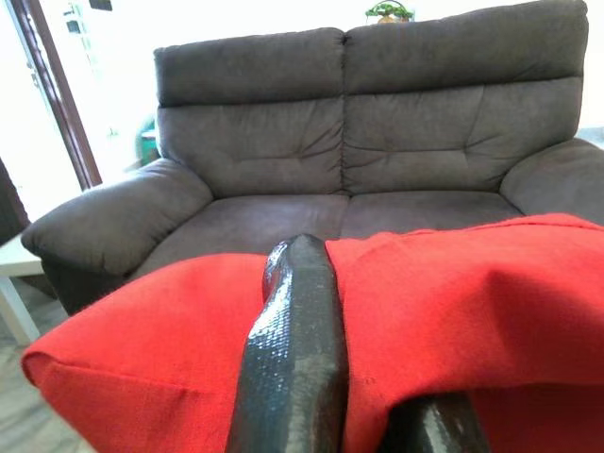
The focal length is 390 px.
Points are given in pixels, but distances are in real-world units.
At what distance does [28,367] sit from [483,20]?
1231mm

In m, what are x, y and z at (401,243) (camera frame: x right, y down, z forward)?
(0.019, 0.004, 0.073)

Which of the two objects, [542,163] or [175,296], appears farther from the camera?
[542,163]

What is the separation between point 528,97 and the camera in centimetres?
104.2

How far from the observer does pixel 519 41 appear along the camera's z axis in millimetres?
1008

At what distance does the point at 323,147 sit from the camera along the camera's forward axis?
119.3cm

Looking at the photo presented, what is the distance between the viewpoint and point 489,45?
3.348 feet

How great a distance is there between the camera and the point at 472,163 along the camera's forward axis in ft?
3.555

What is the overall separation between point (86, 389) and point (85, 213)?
0.973 metres

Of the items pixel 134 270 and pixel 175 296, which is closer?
pixel 175 296

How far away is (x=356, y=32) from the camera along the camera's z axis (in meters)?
1.137

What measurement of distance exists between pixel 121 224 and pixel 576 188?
1.067m

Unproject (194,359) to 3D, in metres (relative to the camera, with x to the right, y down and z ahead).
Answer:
(-0.022, 0.028, 0.079)

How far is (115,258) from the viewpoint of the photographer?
2.921ft

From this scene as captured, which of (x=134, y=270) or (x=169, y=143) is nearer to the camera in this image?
(x=134, y=270)

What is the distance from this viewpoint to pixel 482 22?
101.8 cm

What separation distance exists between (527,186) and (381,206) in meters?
0.366

